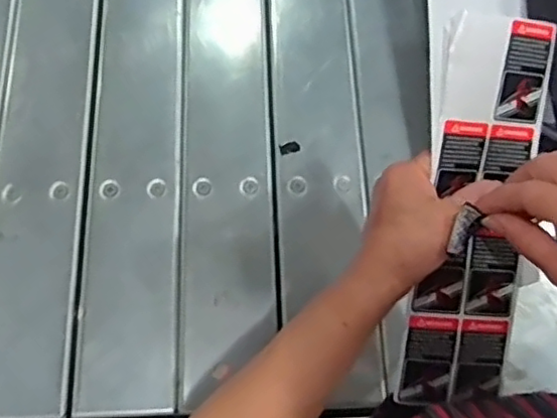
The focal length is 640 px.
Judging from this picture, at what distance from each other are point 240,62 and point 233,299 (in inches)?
11.45

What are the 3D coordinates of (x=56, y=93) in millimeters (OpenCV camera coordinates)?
(-251, -131, 720)

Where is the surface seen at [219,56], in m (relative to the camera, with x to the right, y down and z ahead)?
(-0.071, -0.181, 0.758)

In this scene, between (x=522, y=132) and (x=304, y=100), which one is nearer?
(x=522, y=132)

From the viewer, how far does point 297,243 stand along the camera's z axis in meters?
0.667

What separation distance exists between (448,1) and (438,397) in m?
0.268

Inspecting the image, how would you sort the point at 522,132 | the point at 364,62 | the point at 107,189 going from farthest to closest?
the point at 364,62, the point at 107,189, the point at 522,132

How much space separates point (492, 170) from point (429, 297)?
0.314 ft

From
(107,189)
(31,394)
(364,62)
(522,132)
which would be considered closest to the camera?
(522,132)

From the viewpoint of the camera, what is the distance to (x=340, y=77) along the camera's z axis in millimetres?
752

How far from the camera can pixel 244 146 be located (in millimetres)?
707

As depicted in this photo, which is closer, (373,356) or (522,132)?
(522,132)

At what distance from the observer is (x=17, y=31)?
2.429ft

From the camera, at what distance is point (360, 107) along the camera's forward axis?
0.736 meters

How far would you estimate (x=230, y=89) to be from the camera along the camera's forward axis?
2.428 ft

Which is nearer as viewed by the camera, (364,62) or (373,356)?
(373,356)

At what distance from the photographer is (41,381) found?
0.610 metres

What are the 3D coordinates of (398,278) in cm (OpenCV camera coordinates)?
(7.2, 4.2, 38.7)

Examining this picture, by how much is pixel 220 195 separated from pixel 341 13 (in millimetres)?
290

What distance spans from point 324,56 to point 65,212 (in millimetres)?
347

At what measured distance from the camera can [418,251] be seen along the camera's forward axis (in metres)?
0.390

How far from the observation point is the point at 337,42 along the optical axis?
77.1 centimetres

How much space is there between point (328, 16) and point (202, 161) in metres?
0.255
